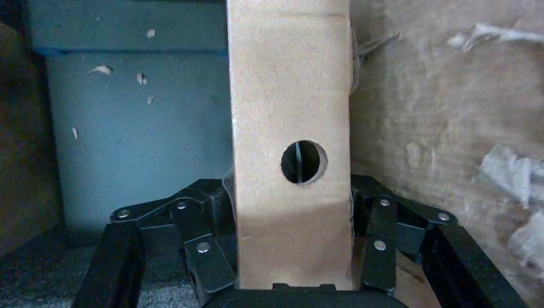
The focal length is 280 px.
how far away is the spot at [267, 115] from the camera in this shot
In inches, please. 4.5in
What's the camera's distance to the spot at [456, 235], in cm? 9.5cm
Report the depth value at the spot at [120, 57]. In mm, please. 248mm
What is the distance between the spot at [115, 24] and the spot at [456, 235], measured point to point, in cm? 27.4cm
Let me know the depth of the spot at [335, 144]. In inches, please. 4.7in
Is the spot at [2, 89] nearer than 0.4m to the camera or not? yes
